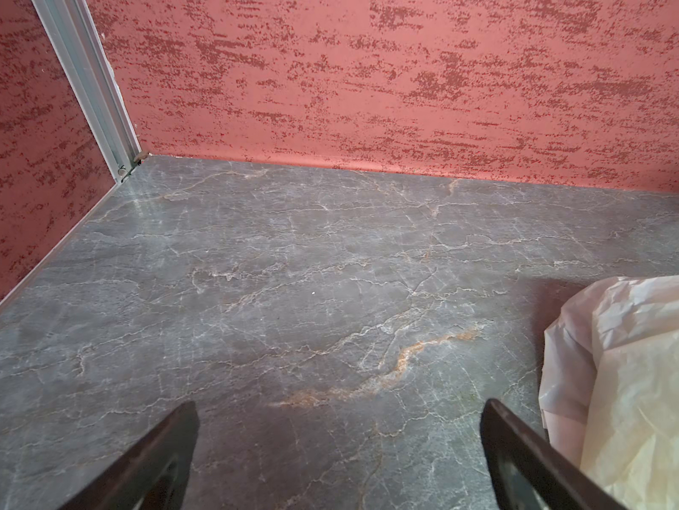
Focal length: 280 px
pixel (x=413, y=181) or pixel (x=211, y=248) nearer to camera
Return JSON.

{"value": "pixel (x=211, y=248)"}

